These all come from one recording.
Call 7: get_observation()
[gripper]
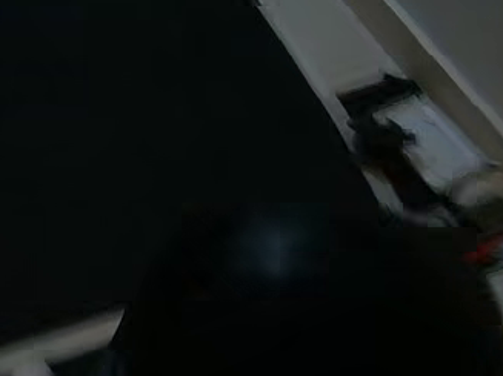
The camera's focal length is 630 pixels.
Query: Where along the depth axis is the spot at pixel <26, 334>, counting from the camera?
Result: About 87.7 cm from the camera.
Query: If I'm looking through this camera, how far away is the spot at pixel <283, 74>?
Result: The camera is 116.4 cm from the spot at pixel <283, 74>.
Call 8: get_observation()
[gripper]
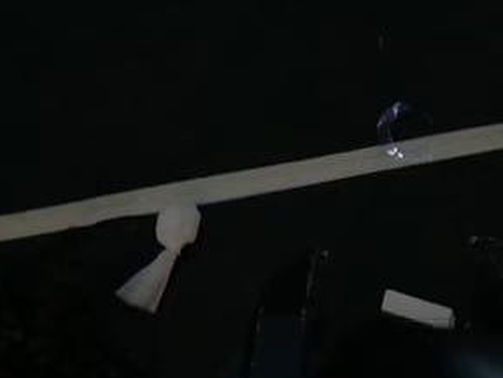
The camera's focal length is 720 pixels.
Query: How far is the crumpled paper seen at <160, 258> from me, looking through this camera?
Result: 84.1 cm.
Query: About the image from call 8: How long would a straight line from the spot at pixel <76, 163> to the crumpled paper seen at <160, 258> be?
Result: ~17.9 cm
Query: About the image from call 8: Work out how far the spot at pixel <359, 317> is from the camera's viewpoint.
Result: Roughly 77.6 cm from the viewpoint.
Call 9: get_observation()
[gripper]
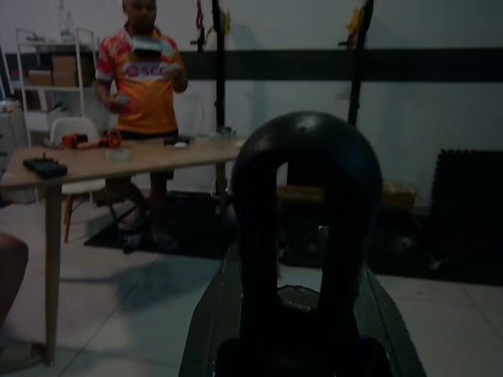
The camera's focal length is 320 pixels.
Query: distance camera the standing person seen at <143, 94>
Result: Maybe 155.2 cm.
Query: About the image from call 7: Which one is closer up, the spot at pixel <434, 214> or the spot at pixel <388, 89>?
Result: The spot at pixel <434, 214> is nearer the lens.
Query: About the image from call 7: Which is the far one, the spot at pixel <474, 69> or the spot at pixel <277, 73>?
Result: The spot at pixel <277, 73> is more distant.
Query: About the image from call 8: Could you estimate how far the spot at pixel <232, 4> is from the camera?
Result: It's 98.8 cm away.
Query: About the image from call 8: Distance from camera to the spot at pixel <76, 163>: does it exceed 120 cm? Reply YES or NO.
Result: NO.
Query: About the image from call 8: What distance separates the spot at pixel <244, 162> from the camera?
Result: Roughly 88.0 cm from the viewpoint.
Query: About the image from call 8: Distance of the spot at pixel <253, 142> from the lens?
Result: Somewhere near 89.0 cm.
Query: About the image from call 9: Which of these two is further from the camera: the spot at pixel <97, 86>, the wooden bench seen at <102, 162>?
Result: The spot at pixel <97, 86> is the farther one.
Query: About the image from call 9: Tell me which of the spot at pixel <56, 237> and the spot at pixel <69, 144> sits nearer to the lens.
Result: Closer: the spot at pixel <56, 237>
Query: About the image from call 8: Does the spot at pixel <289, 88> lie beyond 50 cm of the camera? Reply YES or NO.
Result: YES.
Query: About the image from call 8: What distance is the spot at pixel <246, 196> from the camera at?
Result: Close to 86.0 cm.
